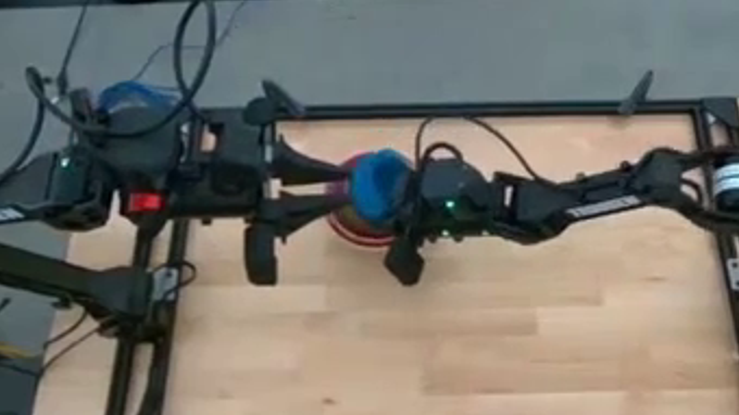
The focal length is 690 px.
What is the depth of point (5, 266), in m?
0.796
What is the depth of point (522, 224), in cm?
86.0
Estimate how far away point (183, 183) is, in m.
0.637
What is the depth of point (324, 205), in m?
0.669
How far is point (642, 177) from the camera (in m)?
0.756
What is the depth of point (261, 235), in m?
0.617
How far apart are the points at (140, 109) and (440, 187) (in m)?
0.367
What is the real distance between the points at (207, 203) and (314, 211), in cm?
9.8
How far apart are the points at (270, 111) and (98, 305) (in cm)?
39.7
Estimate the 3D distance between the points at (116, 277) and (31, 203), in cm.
30.3
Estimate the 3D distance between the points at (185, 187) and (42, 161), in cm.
13.5
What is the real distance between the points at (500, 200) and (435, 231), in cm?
11.4
